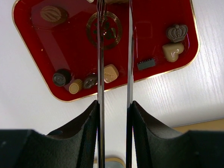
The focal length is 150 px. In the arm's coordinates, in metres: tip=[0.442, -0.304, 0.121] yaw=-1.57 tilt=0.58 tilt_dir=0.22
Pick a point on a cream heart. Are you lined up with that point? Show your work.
Cream heart: pixel (172, 51)
Where the gripper would land: (123, 81)
Offset right in the picture ≈ 0.067 m
Offset up in the picture ≈ 0.045 m
Picture right, in the arm's axes = (cos(yaw), sin(yaw)) = (cos(-1.57), sin(-1.57)) = (0.001, -1.000)
Picture up, in the arm's axes = (-sin(yaw), cos(yaw)) = (1.000, 0.001)
Move = offset right × picture right + offset up × picture up = 0.067 × (0.001, -1.000) + 0.045 × (1.000, 0.001) = (0.045, -0.067) m
Target = tip + move = (0.442, -0.304) + (0.045, -0.067) = (0.487, -0.371) m
Length of the move = √(0.045² + (-0.067)²) = 0.081 m
Lined up (within 0.02 m)? 0.081 ≥ 0.02, so no
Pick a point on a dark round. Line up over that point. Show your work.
Dark round: pixel (61, 77)
Where the gripper would land: (123, 81)
Offset right in the picture ≈ -0.100 m
Offset up in the picture ≈ 0.002 m
Picture right, in the arm's axes = (cos(yaw), sin(yaw)) = (cos(-1.57), sin(-1.57)) = (0.001, -1.000)
Picture up, in the arm's axes = (-sin(yaw), cos(yaw)) = (1.000, 0.001)
Move = offset right × picture right + offset up × picture up = -0.100 × (0.001, -1.000) + 0.002 × (1.000, 0.001) = (0.002, 0.100) m
Target = tip + move = (0.442, -0.304) + (0.002, 0.100) = (0.444, -0.204) m
Length of the move = √(0.002² + 0.100²) = 0.100 m
Lined up before the move (within 0.02 m)? 0.100 ≥ 0.02, so no
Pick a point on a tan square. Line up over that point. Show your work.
Tan square: pixel (111, 73)
Where the gripper would land: (123, 81)
Offset right in the picture ≈ -0.020 m
Offset up in the picture ≈ 0.010 m
Picture right, in the arm's axes = (cos(yaw), sin(yaw)) = (cos(-1.57), sin(-1.57)) = (0.001, -1.000)
Picture up, in the arm's axes = (-sin(yaw), cos(yaw)) = (1.000, 0.001)
Move = offset right × picture right + offset up × picture up = -0.020 × (0.001, -1.000) + 0.010 × (1.000, 0.001) = (0.010, 0.020) m
Target = tip + move = (0.442, -0.304) + (0.010, 0.020) = (0.452, -0.284) m
Length of the move = √(0.010² + 0.020²) = 0.022 m
Lined up before the move (within 0.02 m)? 0.022 ≥ 0.02, so no
